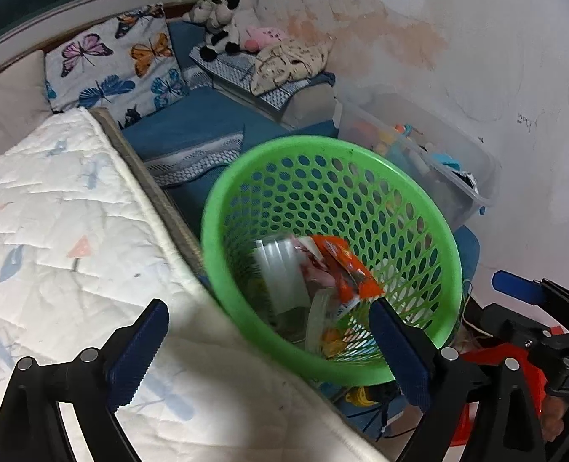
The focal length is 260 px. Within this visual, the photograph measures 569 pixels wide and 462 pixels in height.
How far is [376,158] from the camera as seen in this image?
0.31 meters

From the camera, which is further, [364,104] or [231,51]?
[231,51]

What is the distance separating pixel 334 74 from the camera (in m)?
0.84

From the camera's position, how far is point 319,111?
87.5cm

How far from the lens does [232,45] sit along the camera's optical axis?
0.86 metres

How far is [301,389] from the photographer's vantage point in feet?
0.47

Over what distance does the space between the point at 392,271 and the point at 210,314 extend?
266 mm

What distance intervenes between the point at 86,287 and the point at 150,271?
5.9 cm

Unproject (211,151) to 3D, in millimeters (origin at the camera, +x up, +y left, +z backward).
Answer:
(235, 214, -721)

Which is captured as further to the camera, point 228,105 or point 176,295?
point 228,105

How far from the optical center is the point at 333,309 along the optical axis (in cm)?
33.0

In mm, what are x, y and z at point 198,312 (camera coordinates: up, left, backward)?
(-56, 58, -165)

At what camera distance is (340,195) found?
0.36 meters

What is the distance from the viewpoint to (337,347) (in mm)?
333

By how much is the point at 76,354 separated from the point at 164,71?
1.09m

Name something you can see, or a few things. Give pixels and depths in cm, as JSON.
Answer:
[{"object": "green basket", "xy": [225, 204], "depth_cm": 22.1}]

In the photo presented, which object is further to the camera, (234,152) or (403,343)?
(234,152)

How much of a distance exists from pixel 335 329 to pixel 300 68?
0.78 m
